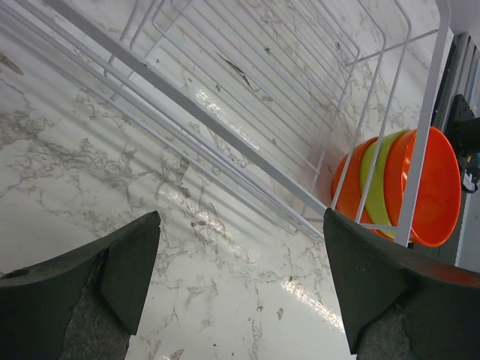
[request] How far does the orange bowl near (x=437, y=209) sit to either side of the jaws?
[reply] Approximately 8.0 inches right.
[request] Estimate depth: the rack near (x=238, y=84).
[reply] That's 11.5 inches.
[request] The orange bowl near (x=437, y=209): still ahead of the fingertips after they advance 6 inches in the direction they face?
[reply] no
